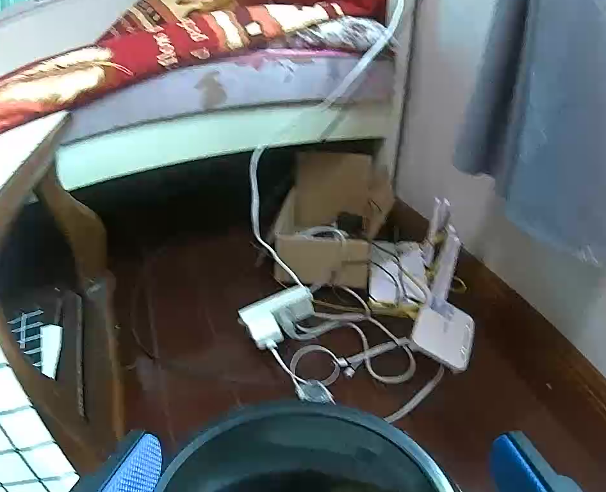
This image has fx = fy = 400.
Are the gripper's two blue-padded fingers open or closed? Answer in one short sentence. The gripper is open.
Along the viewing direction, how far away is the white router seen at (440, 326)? 686 mm.
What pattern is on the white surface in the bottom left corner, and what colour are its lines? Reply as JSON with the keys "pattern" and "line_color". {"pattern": "grid", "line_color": "black"}
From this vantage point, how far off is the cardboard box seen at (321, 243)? 803 mm.
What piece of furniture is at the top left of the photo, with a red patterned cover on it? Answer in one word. Bed
